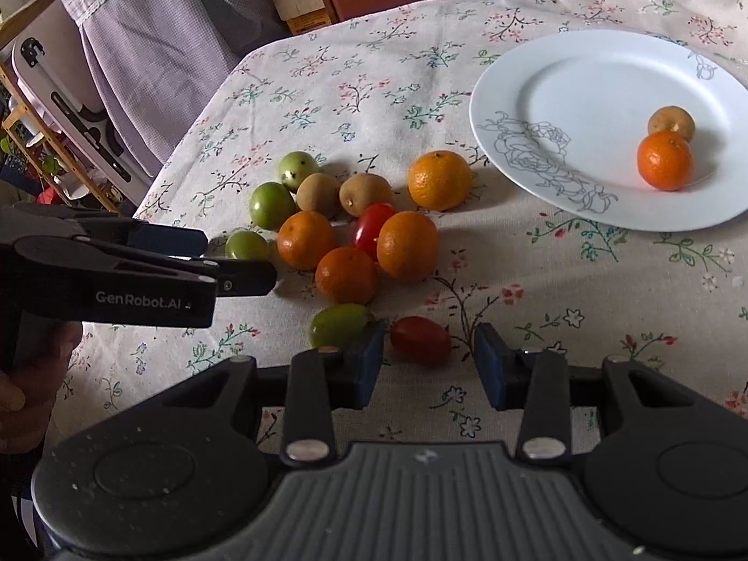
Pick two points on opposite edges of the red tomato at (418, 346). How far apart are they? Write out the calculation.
Actual size ≈ 2.0 cm
Endpoints: (413, 364), (427, 318)
Apparent size = √((427 - 413)² + (364 - 318)²) = 48 px
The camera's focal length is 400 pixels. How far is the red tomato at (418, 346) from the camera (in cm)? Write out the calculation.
Depth = focal length · actual size / apparent size = 400 · 2.0 / 48 = 16.7 cm
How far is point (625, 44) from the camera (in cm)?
26.3
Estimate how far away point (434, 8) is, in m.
0.37
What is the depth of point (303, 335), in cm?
19.1
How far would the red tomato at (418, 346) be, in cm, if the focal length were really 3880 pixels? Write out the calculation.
Depth = focal length · actual size / apparent size = 3880 · 2.0 / 48 = 161.7 cm
